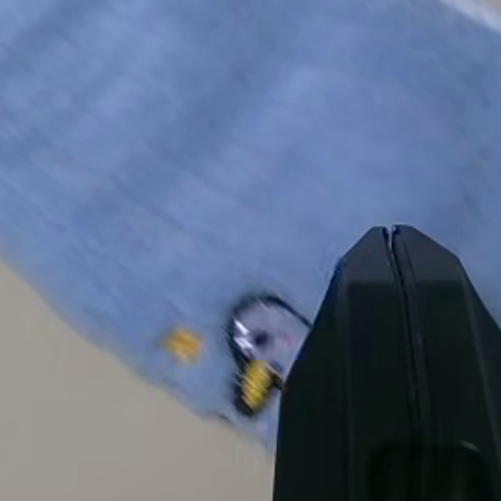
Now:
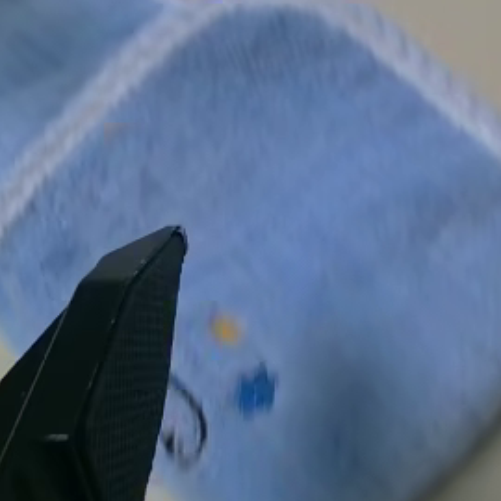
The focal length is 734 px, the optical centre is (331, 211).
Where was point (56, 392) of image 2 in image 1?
on the gripper
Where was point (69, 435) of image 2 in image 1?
on the gripper
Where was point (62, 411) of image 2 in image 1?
on the gripper
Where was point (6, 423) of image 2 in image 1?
on the gripper
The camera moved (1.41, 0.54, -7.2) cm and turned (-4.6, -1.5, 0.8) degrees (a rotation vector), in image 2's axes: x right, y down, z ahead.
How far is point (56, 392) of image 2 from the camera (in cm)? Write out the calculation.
Match in image 1: it moves with the camera, so can't triangulate
Depth ≈ 8.7 cm
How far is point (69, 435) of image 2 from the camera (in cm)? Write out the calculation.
Match in image 1: it moves with the camera, so can't triangulate
Depth ≈ 8.2 cm
